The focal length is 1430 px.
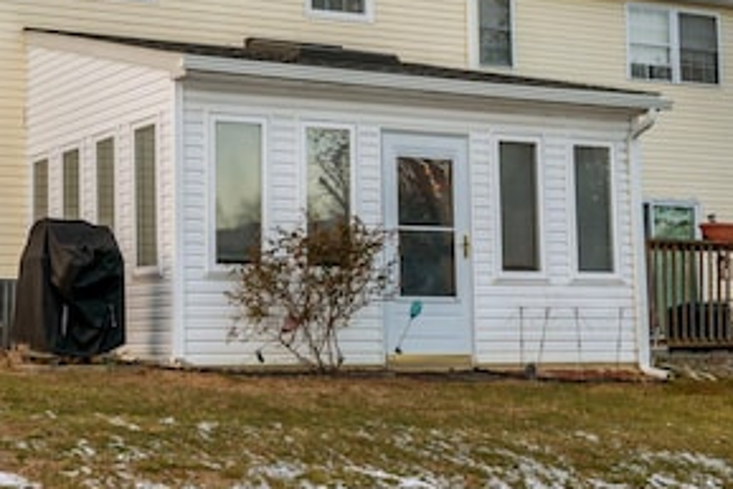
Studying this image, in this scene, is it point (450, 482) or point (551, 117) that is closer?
point (450, 482)

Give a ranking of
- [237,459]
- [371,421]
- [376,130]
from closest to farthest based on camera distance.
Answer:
[237,459] < [371,421] < [376,130]

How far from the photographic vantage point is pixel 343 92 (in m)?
13.2

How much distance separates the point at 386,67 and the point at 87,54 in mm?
3100

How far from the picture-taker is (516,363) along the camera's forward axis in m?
14.1

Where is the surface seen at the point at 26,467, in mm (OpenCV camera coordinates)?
(-1831, 1206, 7703)

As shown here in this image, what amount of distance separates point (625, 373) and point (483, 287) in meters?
1.73

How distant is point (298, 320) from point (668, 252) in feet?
16.6

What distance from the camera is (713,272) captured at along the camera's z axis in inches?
634

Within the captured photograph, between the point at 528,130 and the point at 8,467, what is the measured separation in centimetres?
786

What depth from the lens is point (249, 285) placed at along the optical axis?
12397 mm

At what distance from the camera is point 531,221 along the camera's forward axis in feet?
47.0

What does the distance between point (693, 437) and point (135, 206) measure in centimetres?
522

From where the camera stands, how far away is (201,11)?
54.2 feet

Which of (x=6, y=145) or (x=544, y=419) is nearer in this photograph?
(x=544, y=419)

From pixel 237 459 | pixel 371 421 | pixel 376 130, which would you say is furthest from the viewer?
pixel 376 130

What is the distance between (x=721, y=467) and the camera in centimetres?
988

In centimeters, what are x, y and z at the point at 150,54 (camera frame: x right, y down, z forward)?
(-191, -169, 1257)

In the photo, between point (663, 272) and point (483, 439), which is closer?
point (483, 439)

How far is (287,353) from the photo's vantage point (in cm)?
1289

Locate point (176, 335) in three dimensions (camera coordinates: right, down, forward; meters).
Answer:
(-1.62, 0.78, 12.25)

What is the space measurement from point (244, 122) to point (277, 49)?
2756mm

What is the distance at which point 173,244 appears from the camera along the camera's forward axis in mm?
12289
